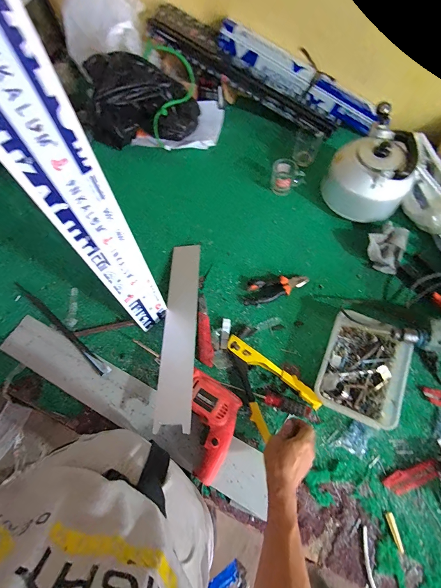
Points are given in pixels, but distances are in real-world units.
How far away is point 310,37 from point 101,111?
0.778m

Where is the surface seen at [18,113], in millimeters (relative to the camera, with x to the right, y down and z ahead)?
(-172, -153, 243)

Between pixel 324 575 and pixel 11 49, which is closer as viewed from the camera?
pixel 11 49

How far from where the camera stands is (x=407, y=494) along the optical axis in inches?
22.46

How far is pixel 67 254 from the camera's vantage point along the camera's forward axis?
0.809 meters

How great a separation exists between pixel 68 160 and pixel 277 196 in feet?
2.277

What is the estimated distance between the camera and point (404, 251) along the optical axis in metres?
0.757

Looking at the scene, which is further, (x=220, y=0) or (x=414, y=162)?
(x=220, y=0)

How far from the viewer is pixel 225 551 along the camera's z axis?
3.414ft

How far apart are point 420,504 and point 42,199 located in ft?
2.696

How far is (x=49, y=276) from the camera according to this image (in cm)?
78.8

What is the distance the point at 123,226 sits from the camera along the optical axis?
417 millimetres

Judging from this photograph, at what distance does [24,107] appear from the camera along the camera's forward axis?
0.243 meters

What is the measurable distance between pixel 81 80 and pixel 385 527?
163.7cm

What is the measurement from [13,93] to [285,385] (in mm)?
651

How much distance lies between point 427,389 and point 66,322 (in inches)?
34.34

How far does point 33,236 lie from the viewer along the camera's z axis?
2.791 ft

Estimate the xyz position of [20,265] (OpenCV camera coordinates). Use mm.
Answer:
(-556, -79, 794)

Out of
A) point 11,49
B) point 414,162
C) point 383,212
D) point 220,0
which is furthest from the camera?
point 220,0

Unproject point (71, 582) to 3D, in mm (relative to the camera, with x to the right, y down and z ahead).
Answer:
(-109, 211, 209)

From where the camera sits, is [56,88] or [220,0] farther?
[220,0]

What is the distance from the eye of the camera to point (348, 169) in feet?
2.465

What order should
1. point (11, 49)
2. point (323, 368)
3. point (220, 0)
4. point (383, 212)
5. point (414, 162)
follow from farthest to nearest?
point (220, 0), point (383, 212), point (414, 162), point (323, 368), point (11, 49)
